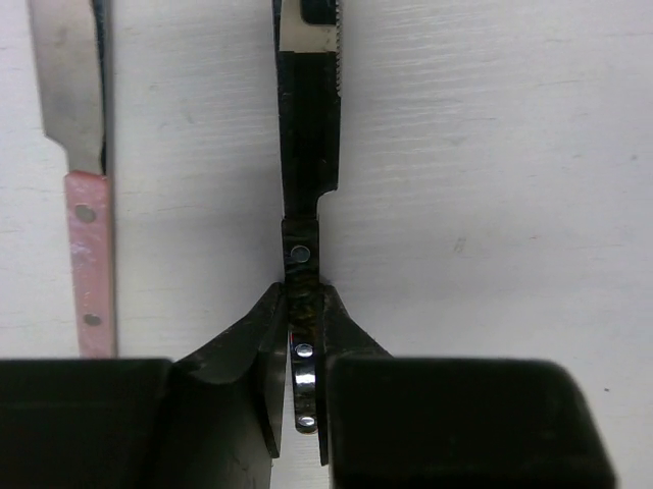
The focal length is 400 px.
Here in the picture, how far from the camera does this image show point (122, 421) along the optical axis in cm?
3.2

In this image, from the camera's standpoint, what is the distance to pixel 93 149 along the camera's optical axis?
116 mm

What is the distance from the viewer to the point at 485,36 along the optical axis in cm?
10.2

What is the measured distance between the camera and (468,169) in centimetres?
12.3

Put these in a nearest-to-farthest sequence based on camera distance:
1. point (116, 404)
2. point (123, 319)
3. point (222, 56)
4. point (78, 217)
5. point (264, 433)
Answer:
1. point (116, 404)
2. point (264, 433)
3. point (222, 56)
4. point (78, 217)
5. point (123, 319)

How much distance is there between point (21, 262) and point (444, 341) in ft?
0.529

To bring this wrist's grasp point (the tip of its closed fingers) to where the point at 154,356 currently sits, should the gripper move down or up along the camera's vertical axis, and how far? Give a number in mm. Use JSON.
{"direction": "down", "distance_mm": 28}

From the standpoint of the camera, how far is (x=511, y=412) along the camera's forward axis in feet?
0.103

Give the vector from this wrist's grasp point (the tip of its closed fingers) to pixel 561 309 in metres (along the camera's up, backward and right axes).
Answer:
(-0.007, -0.007, 0.101)

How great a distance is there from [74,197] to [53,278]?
0.040 m

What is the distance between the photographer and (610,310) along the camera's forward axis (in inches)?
6.18

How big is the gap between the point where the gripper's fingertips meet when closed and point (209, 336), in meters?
0.044

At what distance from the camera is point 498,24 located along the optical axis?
0.101 meters

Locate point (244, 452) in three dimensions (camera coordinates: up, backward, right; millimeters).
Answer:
(-34, -67, -12)

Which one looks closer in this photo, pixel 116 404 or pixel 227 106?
pixel 116 404

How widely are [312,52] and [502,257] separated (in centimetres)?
9.5

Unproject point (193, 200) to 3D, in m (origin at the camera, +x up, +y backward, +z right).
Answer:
(0.015, -0.127, -0.040)

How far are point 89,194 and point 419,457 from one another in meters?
0.124

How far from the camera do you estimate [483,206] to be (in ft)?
0.426

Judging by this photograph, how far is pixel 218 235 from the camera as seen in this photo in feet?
0.440

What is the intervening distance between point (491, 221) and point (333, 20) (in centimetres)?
8.1

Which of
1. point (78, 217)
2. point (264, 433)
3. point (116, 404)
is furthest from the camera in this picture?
point (78, 217)

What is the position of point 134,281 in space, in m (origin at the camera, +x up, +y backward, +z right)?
(-0.012, -0.144, -0.067)

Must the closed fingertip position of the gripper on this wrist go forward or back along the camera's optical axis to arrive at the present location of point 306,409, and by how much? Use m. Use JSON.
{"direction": "forward", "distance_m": 0.019}

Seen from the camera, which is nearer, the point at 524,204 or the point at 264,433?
the point at 264,433

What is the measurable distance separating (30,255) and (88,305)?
26 millimetres
